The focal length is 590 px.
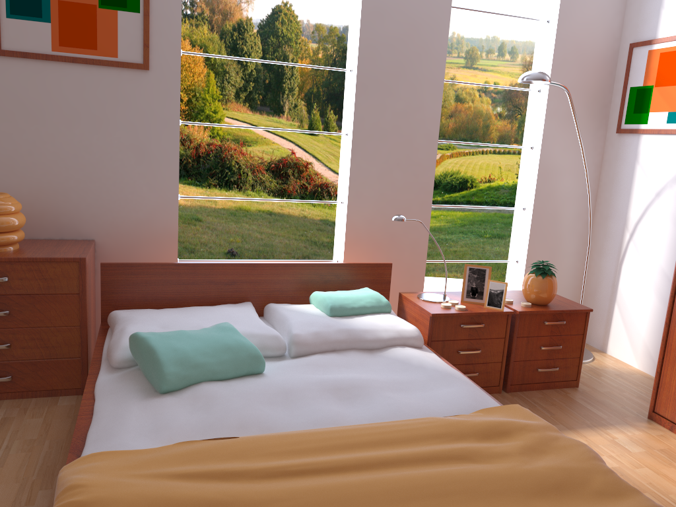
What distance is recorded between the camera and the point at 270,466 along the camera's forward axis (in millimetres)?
1502

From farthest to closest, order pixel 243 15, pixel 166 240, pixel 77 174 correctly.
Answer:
pixel 243 15 > pixel 166 240 > pixel 77 174

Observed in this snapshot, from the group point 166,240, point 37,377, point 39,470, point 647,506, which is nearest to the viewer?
point 647,506

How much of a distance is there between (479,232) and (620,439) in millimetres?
3113

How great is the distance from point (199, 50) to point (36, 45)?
2270 mm

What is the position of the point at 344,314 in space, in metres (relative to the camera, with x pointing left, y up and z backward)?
(-0.03, -0.28, -2.65)

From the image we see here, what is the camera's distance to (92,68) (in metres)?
2.70

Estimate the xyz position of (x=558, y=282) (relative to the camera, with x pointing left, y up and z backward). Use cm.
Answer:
(-141, -18, -374)

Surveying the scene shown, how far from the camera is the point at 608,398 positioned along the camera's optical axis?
2934 mm

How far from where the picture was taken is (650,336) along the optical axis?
3295mm

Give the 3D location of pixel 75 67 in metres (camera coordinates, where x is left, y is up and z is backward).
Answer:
(1.20, 0.85, -2.67)

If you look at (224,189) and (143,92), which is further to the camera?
(224,189)

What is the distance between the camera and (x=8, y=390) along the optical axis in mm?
2486

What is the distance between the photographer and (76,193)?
2782 millimetres

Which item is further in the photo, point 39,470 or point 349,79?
point 349,79

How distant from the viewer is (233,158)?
5.02 m

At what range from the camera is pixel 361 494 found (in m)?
1.42

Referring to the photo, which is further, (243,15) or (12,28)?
(243,15)

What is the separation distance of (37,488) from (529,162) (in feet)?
10.0

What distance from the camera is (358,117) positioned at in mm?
3124

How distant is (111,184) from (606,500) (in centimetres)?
242

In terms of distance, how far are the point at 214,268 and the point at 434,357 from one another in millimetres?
1113

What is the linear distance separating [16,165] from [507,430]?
2.38 m
